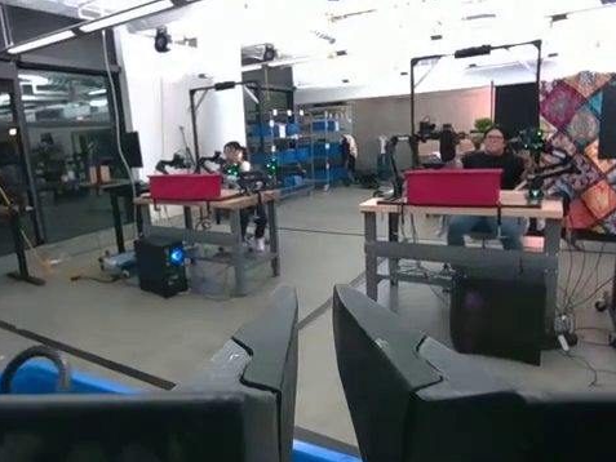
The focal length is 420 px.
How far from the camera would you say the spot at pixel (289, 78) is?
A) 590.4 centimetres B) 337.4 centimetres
A)
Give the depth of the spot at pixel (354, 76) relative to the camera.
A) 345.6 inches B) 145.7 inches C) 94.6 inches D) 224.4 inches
D)
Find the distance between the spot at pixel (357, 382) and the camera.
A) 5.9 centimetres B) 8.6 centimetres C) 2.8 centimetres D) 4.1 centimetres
B)
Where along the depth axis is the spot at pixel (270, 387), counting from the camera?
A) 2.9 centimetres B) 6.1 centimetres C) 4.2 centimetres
B)
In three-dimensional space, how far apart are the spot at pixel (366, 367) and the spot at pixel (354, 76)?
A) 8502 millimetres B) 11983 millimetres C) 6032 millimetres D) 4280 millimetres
C)
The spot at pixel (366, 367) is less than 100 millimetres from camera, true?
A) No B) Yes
B)
